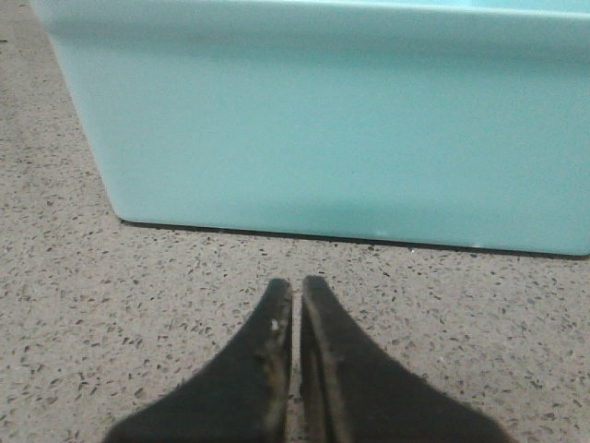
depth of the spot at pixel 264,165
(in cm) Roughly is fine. 18 cm
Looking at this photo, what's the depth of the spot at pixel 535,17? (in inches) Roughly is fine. 5 in
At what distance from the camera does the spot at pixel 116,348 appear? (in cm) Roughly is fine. 16 cm
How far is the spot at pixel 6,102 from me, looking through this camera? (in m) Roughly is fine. 0.32 m
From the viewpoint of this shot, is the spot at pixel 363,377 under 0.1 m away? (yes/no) yes
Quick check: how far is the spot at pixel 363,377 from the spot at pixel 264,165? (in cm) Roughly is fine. 12 cm
